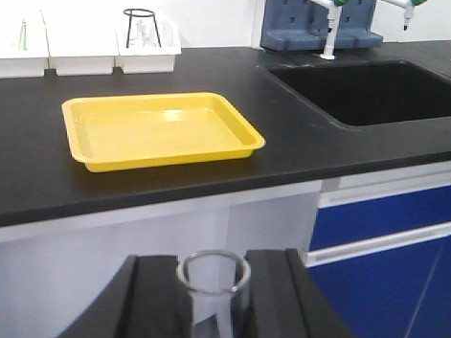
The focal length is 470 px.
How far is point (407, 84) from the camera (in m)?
1.499
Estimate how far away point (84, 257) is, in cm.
120.3
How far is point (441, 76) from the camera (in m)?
1.388
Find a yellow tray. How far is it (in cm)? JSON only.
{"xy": [125, 131], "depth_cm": 90.7}
